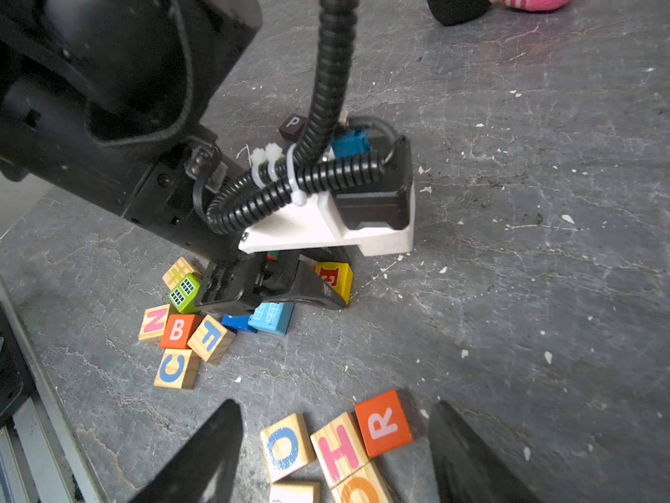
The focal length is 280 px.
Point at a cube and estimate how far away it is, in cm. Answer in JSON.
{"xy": [380, 413], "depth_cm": 18.4}
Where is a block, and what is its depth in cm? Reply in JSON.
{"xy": [284, 439], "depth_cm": 19.4}
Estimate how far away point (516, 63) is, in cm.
31.1
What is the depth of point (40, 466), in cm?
25.1
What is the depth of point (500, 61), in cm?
32.0
